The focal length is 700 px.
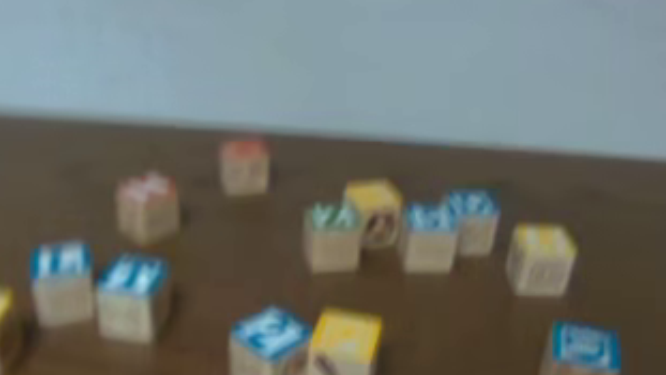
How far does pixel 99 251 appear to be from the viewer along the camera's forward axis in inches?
17.26

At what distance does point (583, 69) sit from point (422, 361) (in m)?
0.328

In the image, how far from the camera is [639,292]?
43.1 cm

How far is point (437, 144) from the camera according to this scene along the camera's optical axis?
0.619 metres

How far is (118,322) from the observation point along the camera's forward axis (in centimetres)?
35.7

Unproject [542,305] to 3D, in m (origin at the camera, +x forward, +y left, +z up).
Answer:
(0.413, -0.124, -0.070)

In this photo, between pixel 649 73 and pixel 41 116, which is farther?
pixel 41 116

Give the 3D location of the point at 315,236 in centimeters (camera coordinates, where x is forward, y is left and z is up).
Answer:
(41.9, 1.1, -3.0)

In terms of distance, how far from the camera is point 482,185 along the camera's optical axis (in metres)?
0.553

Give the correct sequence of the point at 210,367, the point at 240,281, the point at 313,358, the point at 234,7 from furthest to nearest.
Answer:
the point at 234,7
the point at 240,281
the point at 210,367
the point at 313,358

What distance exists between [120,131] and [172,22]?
0.348 feet

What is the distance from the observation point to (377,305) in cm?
40.3

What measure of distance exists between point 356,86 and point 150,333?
0.312 meters

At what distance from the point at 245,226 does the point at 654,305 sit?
26.4 cm

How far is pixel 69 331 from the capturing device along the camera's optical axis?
0.366 m

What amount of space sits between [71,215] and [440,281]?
25.5 cm

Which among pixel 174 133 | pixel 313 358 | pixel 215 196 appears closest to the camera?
pixel 313 358

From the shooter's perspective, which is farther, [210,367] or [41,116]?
[41,116]

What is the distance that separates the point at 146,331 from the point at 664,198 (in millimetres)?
411

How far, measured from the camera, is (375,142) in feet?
2.024

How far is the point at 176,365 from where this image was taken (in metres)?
0.347

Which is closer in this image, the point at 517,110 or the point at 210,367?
the point at 210,367

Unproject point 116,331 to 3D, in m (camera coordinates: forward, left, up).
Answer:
(0.360, 0.115, -0.076)
